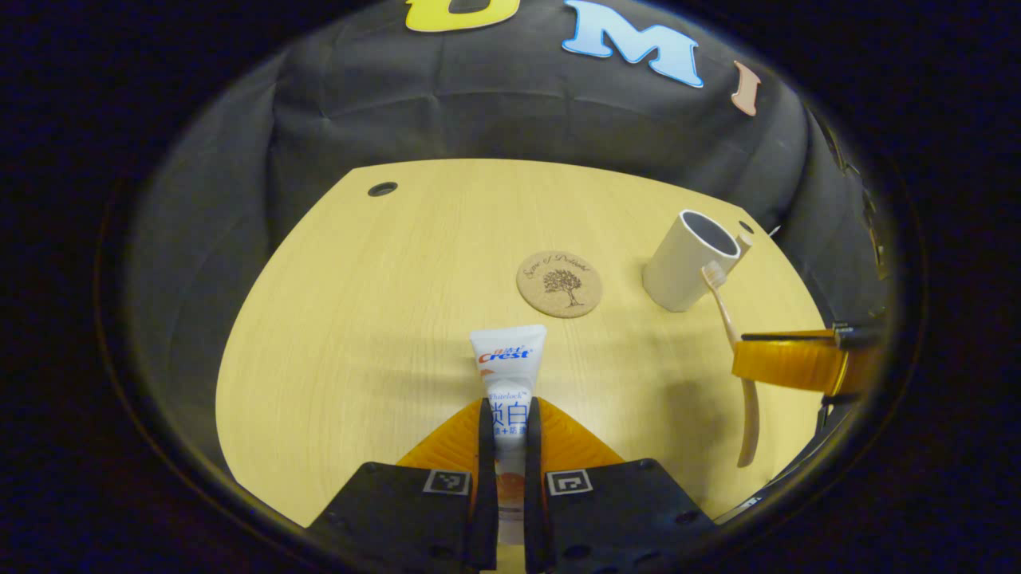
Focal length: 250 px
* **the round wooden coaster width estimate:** 10.1 centimetres
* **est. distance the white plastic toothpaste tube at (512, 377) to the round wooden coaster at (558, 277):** 18.1 centimetres
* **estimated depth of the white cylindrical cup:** 19.9 centimetres
